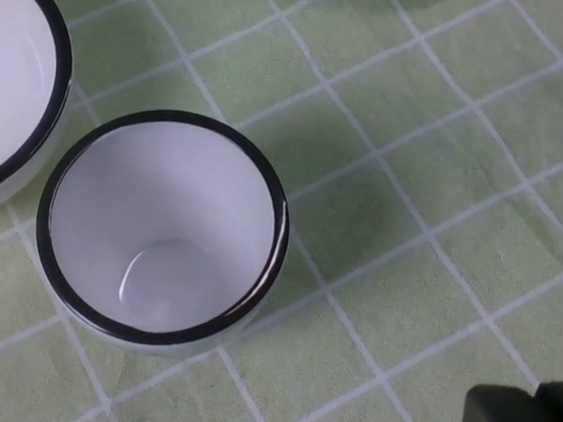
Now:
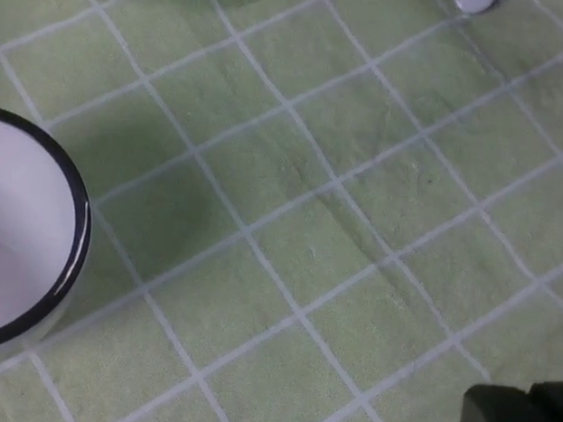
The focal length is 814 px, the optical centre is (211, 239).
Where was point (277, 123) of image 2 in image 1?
[463, 124]
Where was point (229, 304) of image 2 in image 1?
[412, 307]
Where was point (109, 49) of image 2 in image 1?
[292, 54]
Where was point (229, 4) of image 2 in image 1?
[411, 6]
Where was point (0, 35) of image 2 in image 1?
[188, 44]
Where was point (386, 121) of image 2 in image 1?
out of view
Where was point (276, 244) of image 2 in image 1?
[462, 247]
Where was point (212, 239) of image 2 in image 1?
[395, 242]
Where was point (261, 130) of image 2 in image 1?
[445, 132]
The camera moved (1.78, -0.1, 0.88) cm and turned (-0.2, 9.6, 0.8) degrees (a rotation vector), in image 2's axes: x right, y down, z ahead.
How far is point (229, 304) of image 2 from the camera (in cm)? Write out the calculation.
Same point in image 1: (412, 307)
Lens distortion: small
With the camera's turn undone = (412, 307) rotated by (0.2, -9.6, -0.8) degrees = (273, 301)
Parallax in x = 273 − 229 = 44 px
Pixels from centre = 273 − 211 = 62 px
Depth = (focal length × move right − pixels from centre × move ahead) ÷ parallax = (814 × 1.78 − 62 × 0.88) ÷ 44 = (1448.92 − 54.56) ÷ 44 = 1394.36 ÷ 44 = 31.7 cm
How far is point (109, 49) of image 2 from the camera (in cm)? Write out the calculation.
Same point in image 1: (292, 54)
Lens distortion: small
With the camera's turn undone = (292, 54) rotated by (0.2, -9.6, -0.8) degrees = (153, 51)
Parallax in x = 153 − 109 = 44 px
Pixels from centre = 153 − 211 = -58 px
Depth = (focal length × move right − pixels from centre × move ahead) ÷ parallax = (814 × 1.78 − (-58) × 0.88) ÷ 44 = (1448.92 − (-51.04)) ÷ 44 = 1499.96 ÷ 44 = 34.1 cm
